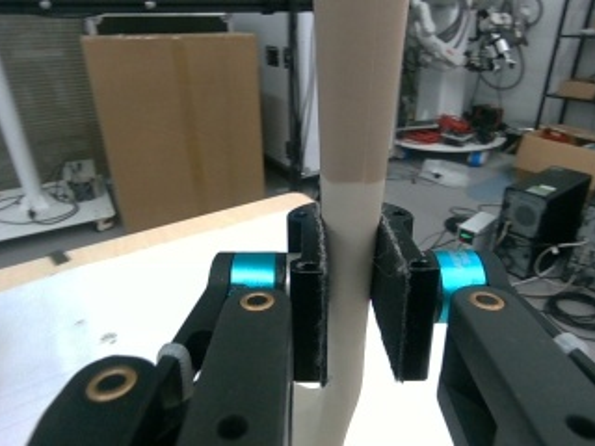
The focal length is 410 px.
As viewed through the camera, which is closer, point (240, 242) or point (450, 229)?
point (240, 242)

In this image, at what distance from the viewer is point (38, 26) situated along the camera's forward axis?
2.085 meters

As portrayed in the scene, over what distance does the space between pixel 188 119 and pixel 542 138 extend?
2.021 m

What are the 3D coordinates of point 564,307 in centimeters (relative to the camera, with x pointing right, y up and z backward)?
(97.5, -30.9, -145.2)

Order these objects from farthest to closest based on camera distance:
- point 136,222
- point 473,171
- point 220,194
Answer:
point 473,171, point 220,194, point 136,222

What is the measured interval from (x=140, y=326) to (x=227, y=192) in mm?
1689

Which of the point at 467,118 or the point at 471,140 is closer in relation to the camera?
the point at 471,140

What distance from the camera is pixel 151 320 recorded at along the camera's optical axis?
48.0 centimetres

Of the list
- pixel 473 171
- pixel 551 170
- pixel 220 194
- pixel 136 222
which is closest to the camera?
pixel 551 170

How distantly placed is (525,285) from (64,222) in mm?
2041

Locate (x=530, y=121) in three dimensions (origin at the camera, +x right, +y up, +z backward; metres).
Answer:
(1.758, 0.765, -2.998)

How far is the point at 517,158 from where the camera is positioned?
2513 millimetres

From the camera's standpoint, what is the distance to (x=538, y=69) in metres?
2.876

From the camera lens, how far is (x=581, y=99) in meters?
2.687

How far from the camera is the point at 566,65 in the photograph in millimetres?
2809

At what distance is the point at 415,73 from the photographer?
9.928ft

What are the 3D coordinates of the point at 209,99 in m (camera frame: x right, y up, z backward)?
(-0.409, 0.574, -1.879)

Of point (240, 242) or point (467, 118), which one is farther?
point (467, 118)

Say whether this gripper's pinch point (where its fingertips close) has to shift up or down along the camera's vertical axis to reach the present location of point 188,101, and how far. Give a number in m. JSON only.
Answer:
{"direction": "up", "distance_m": 0.560}

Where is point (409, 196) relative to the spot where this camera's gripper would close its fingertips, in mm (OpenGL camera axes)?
(665, 169, -2308)

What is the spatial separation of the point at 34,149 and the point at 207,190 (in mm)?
1065

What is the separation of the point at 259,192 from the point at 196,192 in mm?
360

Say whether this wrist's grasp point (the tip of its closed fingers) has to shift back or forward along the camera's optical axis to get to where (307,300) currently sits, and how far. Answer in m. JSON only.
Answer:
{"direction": "back", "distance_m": 0.034}

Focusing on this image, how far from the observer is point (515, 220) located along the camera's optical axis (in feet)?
5.182

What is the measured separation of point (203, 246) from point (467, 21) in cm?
276.8

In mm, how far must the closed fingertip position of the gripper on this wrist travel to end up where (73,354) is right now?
431

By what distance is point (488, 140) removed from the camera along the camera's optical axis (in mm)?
2931
